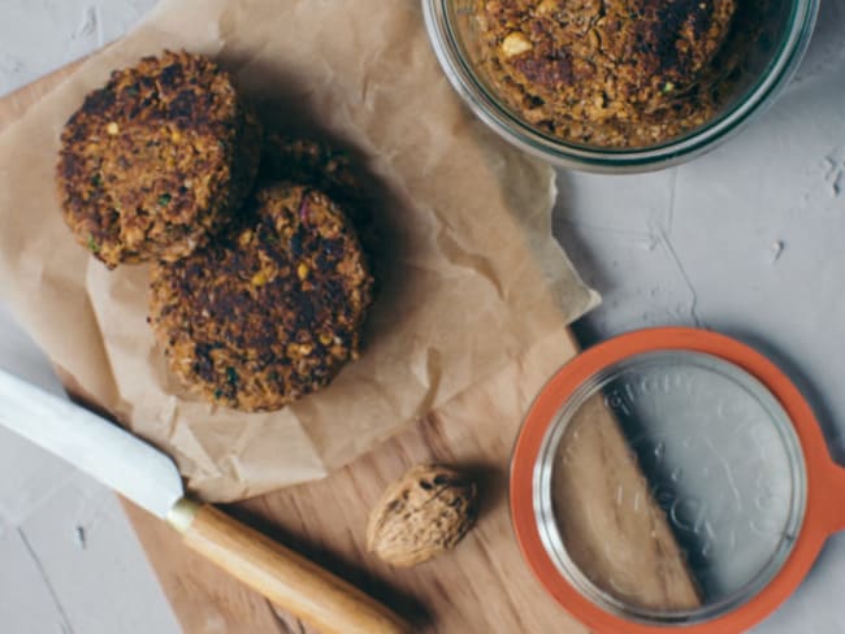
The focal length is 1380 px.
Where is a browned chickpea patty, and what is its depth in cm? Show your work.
Pixel: (267, 302)
Opposite edges: (186, 382), (347, 221)
Span in pixels = √((347 − 186)² + (382 − 221)²) = 228 px
Real span ≈ 7.2 cm
Depth = focal length × real span ÷ span in pixels = 1380 × 7.2 ÷ 228 = 43.6 cm
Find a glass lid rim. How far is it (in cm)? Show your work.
Pixel: (785, 443)
Opposite edges: (541, 534), (798, 438)
Span in pixels = √((798 − 541)² + (534 − 438)²) = 274 px
Real span ≈ 9.2 cm
Depth = focal length × real span ÷ span in pixels = 1380 × 9.2 ÷ 274 = 46.3 cm
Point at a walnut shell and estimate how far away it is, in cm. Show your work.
Pixel: (421, 516)
Opposite edges: (371, 551), (471, 481)
Span in pixels = √((471 − 371)² + (551 − 481)²) = 122 px
Real span ≈ 4.0 cm
Depth = focal length × real span ÷ span in pixels = 1380 × 4.0 ÷ 122 = 45.2 cm
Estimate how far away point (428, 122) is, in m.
0.455
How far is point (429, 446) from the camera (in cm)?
46.8
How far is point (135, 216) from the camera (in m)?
0.422
